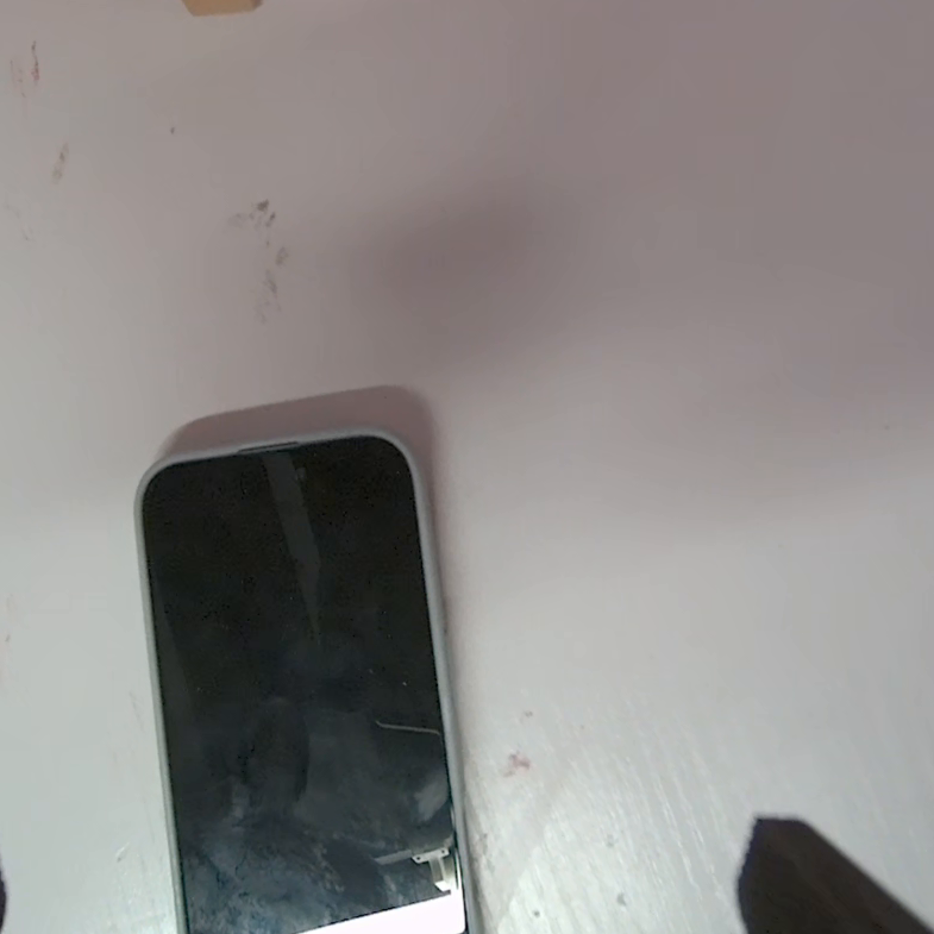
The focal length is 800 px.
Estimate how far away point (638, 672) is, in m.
0.19
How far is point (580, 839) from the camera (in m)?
0.19
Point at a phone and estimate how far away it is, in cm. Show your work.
Pixel: (290, 587)
Endpoints: (168, 792), (456, 758)
Size in the image = sqrt((456 - 168)^2 + (792 - 758)^2) = 290 px
Real size: about 7.3 cm
Depth = focal length * real size / size in the image = 800 * 7.3 / 290 = 20.1 cm
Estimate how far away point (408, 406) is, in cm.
20.5
